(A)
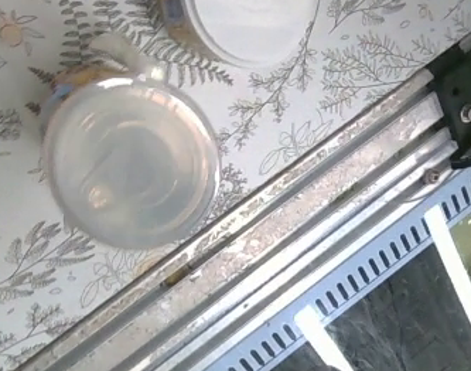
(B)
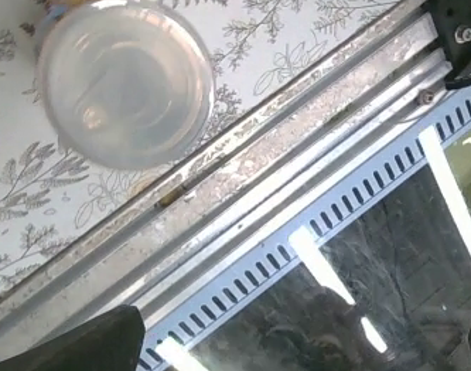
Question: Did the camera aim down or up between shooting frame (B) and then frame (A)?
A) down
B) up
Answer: B) up

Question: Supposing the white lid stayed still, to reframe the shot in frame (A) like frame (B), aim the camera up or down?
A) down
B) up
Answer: A) down

